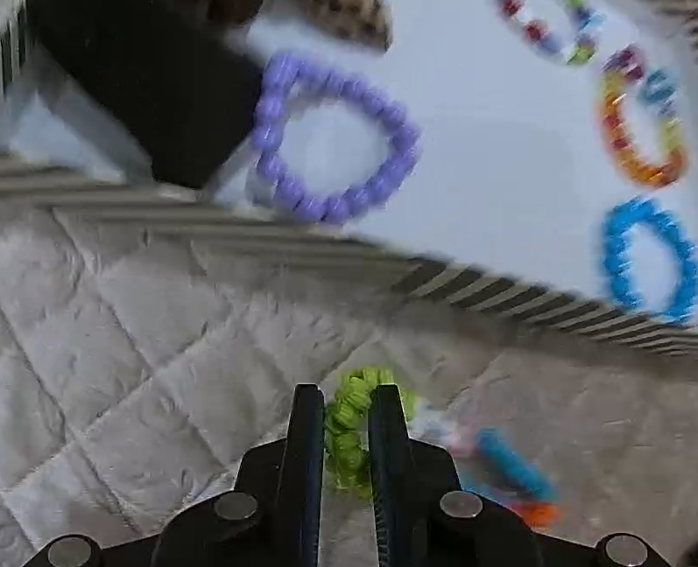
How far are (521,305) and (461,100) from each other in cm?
9.6

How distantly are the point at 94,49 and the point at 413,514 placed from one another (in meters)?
0.146

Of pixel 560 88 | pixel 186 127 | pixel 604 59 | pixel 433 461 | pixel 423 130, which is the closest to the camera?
pixel 433 461

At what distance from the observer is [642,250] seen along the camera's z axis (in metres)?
0.215

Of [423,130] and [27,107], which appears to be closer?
[27,107]

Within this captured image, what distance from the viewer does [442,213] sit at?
19.3cm

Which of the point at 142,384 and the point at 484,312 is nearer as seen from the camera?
the point at 142,384

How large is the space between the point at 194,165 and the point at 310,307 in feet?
0.188

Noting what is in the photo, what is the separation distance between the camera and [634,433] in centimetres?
18.7

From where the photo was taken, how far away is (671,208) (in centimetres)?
23.1

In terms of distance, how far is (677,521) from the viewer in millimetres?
178

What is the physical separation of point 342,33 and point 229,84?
0.084 m

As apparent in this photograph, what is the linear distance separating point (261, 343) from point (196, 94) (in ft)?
0.252

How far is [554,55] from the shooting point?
242 millimetres

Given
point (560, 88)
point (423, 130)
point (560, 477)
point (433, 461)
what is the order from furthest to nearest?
1. point (560, 88)
2. point (423, 130)
3. point (560, 477)
4. point (433, 461)

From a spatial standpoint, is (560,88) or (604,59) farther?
(604,59)

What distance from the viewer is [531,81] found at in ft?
0.755

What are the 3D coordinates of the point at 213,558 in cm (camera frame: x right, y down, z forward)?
(-1.9, 3.8, 6.7)

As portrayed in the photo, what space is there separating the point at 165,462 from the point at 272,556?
85mm

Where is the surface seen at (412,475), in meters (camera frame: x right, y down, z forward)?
(0.011, 0.033, 0.088)

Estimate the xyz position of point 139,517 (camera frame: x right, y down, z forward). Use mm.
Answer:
(-59, 67, 135)

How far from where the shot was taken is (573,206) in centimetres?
21.2

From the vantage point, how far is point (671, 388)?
19.9cm
